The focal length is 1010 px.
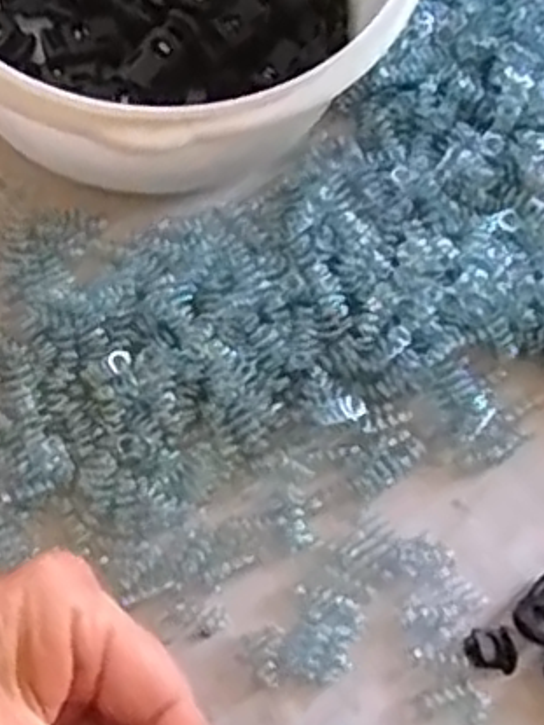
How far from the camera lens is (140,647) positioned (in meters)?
0.260

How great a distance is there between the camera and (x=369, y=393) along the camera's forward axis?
322mm

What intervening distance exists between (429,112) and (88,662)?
0.203 meters

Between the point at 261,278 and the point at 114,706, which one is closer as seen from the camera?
the point at 114,706

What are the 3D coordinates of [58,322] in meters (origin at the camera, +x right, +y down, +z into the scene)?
(-0.066, -0.013, 0.310)

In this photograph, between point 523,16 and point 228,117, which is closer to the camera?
point 228,117

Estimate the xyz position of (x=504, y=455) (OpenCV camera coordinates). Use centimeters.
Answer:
(7.1, 2.7, 33.2)

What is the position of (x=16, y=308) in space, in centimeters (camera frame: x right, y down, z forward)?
(-8.1, -1.7, 31.4)

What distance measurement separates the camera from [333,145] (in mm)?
341

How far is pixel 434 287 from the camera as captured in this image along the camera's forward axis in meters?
0.321

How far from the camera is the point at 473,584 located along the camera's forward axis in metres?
0.321

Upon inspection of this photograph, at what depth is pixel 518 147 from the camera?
33.3cm

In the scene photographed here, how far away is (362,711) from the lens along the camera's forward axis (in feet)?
1.021

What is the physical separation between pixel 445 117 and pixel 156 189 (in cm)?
9.9

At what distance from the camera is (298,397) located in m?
0.318

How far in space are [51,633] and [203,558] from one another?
2.75 inches

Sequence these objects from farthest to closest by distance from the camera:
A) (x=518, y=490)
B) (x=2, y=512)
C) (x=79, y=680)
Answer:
(x=518, y=490), (x=2, y=512), (x=79, y=680)

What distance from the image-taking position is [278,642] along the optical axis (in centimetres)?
30.8

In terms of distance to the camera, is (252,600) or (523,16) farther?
(523,16)

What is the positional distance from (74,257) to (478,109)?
0.142 m

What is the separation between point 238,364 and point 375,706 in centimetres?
10.5

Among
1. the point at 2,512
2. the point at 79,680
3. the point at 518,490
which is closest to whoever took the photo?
the point at 79,680

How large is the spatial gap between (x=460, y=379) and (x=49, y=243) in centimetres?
13.6
